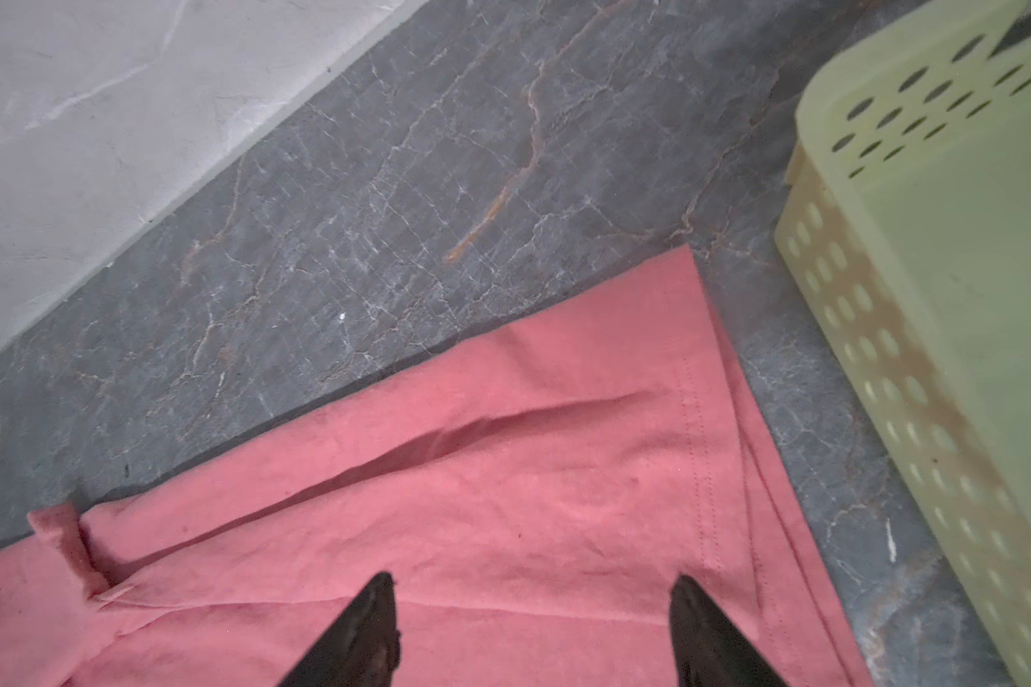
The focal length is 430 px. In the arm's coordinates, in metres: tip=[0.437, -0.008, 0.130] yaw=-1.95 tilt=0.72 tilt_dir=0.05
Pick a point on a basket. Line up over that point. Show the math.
Basket: pixel (1005, 299)
Where the gripper would land: (613, 505)
Error right in the image ≈ 0.153 m
Error up in the image ≈ 0.079 m
Image right, in the arm's axes = (cos(yaw), sin(yaw)) = (cos(-1.95), sin(-1.95)) = (-0.370, -0.929)
Image up, in the arm's axes = (-sin(yaw), cos(yaw)) = (0.929, -0.370)
Move = error right * image right + error up * image up = 0.153 * (-0.370, -0.929) + 0.079 * (0.929, -0.370) = (0.017, -0.171) m
New position = tip + move = (0.437, -0.008) + (0.017, -0.171) = (0.454, -0.179) m
Length of the move = sqrt(0.017^2 + (-0.171)^2) = 0.172 m
Already lined up (within 0.02 m)? 0.172 >= 0.02, so no
